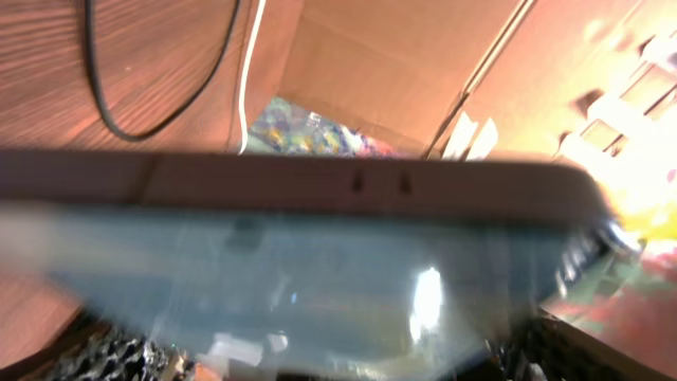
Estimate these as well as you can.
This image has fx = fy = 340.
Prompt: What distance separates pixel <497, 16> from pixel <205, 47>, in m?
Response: 0.641 m.

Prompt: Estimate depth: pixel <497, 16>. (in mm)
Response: 727 mm.

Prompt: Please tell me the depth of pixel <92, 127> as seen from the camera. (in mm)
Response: 236 mm.

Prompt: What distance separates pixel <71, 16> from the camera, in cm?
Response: 18.4 cm.

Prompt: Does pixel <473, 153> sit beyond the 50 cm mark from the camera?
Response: Yes.

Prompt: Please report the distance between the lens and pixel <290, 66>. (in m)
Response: 0.856 m.

